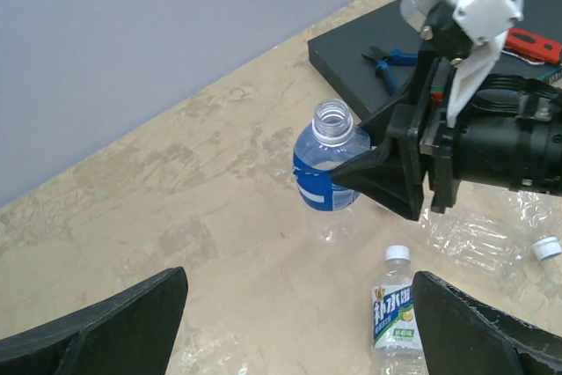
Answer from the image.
Question: The bottle seen at 332,141: left or right of the hand? Reply in plain English.
Answer: The lateral correction needed for the bottle seen at 332,141 is to the right.

Question: does the tool need to go right to center on the white cap seen at 546,248
Reply YES or NO.
Answer: YES.

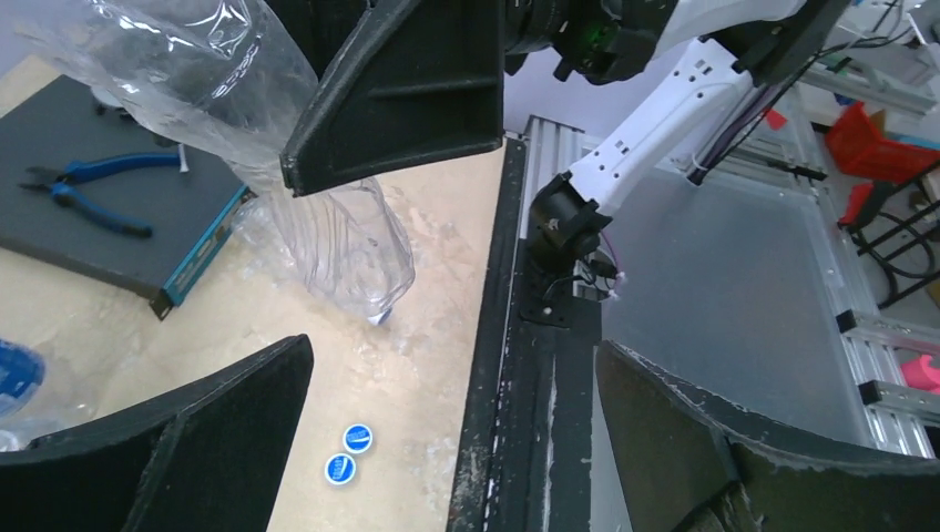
Question: The bottle seen at 201,63: left or right of the hand? Reply in plain English.
Answer: The lateral correction needed for the bottle seen at 201,63 is to the left.

Question: does the tool need to go right to center on the cap seen at 357,437
Reply YES or NO.
Answer: NO.

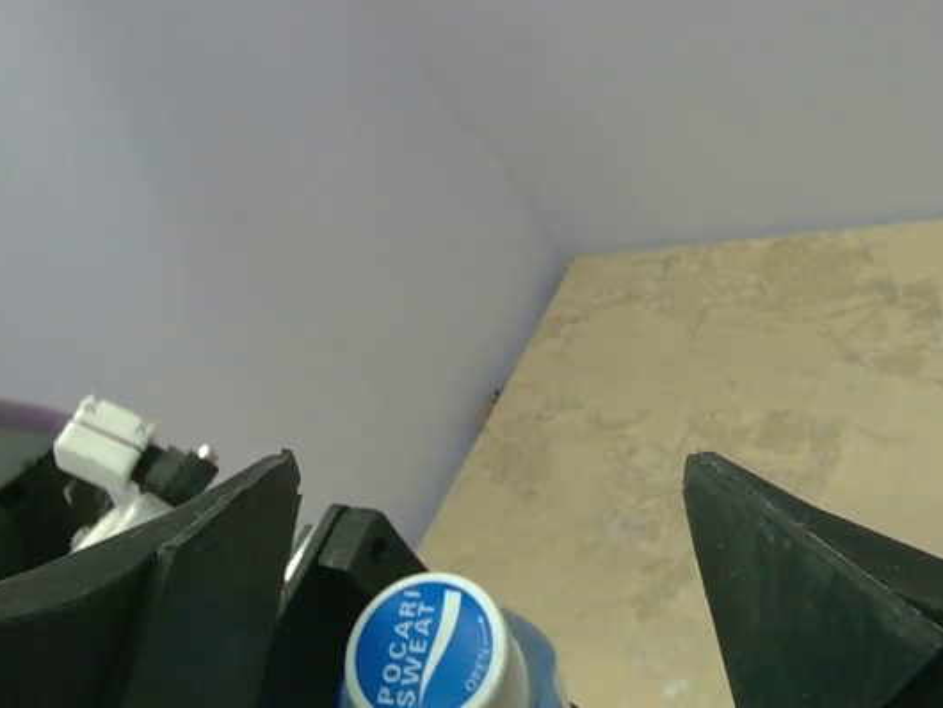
Question: The bottle seen at 443,653: left or right of the hand? Reply in plain English.
Answer: The lateral correction needed for the bottle seen at 443,653 is to the left.

